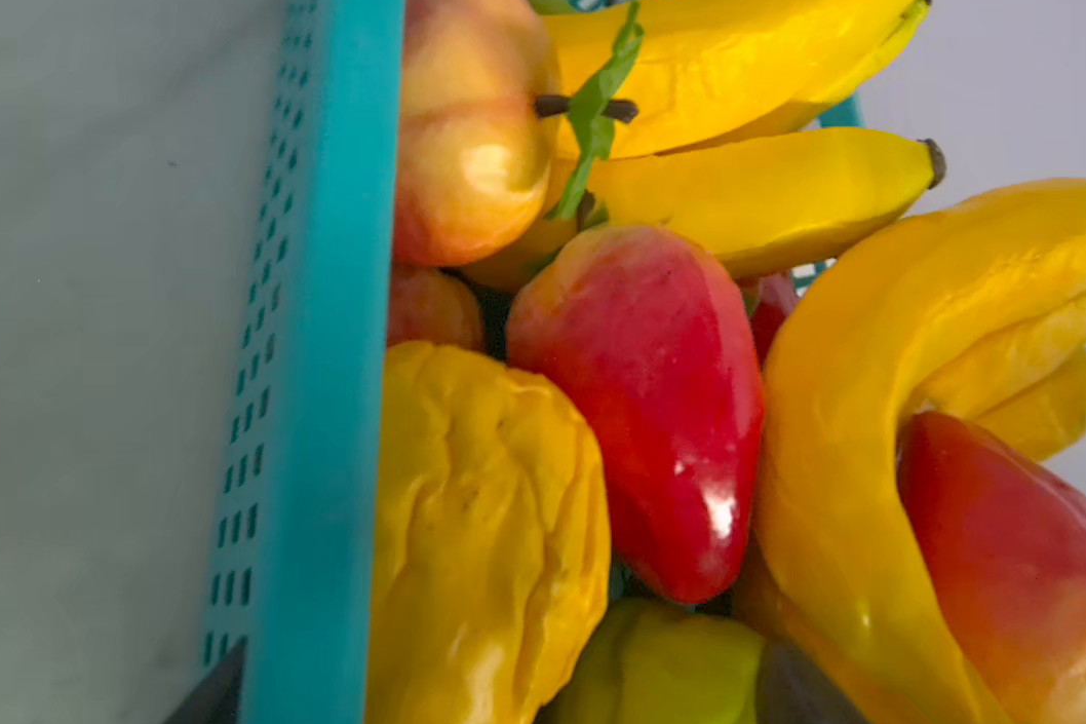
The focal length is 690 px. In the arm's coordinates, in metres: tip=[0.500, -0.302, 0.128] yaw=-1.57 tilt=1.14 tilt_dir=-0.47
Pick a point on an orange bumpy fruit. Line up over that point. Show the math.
Orange bumpy fruit: at (485, 582)
Spot straight below the gripper: (500, 684)
Error right in the image: about -0.003 m
Error up in the image: about 0.013 m
Image right, in the arm's axes = (cos(yaw), sin(yaw)) = (cos(-1.57), sin(-1.57)) = (0.001, -1.000)
Image up, in the arm's axes = (-sin(yaw), cos(yaw)) = (1.000, 0.001)
Move = error right * image right + error up * image up = -0.003 * (0.001, -1.000) + 0.013 * (1.000, 0.001) = (0.013, 0.003) m
New position = tip + move = (0.500, -0.302) + (0.013, 0.003) = (0.513, -0.299) m
Length of the move = sqrt(0.013^2 + 0.003^2) = 0.013 m
Lined up before moving (within 0.02 m)? 0.013 < 0.02, so yes
